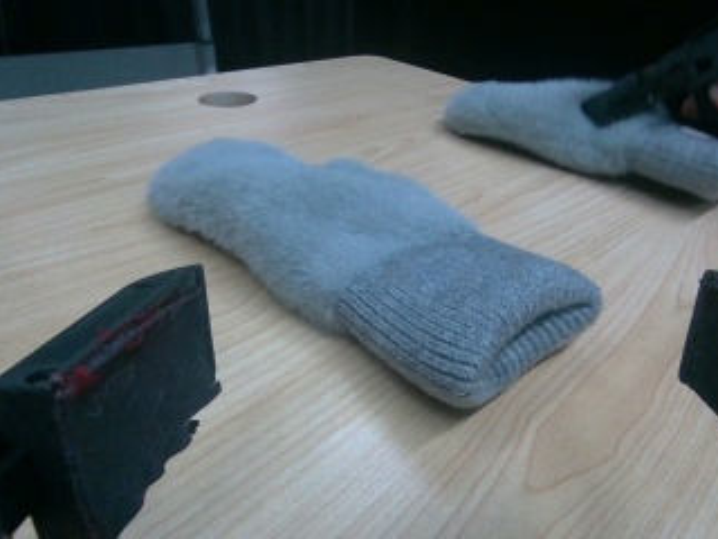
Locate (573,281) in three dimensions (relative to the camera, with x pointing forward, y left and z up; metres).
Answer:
(0.171, -0.078, -0.005)

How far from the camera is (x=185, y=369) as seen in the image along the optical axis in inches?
3.23

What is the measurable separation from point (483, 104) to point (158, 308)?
33.8 cm

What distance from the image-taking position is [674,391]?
167mm

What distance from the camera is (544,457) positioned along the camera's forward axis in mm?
146

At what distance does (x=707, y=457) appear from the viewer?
14.5 centimetres

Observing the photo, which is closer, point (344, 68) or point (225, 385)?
point (225, 385)

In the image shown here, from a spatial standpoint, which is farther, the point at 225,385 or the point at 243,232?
the point at 243,232

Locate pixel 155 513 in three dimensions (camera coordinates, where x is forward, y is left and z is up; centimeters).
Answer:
(13.4, 5.4, -6.5)

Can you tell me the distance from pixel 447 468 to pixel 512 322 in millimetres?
49

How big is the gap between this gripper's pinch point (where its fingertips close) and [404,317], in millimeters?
50

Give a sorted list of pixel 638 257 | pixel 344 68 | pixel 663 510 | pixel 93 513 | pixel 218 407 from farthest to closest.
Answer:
pixel 344 68
pixel 638 257
pixel 218 407
pixel 663 510
pixel 93 513

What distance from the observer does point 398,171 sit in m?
0.322

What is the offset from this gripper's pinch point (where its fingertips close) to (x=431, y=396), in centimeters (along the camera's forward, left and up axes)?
(4.5, -0.4, -3.4)

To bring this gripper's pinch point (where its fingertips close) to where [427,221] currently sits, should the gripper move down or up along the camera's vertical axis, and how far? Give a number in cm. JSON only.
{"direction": "up", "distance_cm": 2.9}

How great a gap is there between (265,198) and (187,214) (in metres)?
0.042

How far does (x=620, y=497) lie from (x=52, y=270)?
0.777 feet

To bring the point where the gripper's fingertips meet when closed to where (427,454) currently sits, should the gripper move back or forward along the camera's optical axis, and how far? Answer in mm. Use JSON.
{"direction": "forward", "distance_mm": 35}

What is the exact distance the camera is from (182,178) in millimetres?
251

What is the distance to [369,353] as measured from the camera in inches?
7.24

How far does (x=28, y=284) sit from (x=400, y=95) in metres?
0.363

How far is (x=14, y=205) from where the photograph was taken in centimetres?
27.3

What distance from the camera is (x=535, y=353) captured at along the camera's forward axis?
169mm

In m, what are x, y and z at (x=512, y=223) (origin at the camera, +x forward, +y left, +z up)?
(0.269, -0.087, 0.026)

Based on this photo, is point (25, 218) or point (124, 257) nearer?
point (124, 257)

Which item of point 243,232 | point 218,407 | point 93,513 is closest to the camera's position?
point 93,513

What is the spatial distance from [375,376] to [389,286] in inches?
1.28
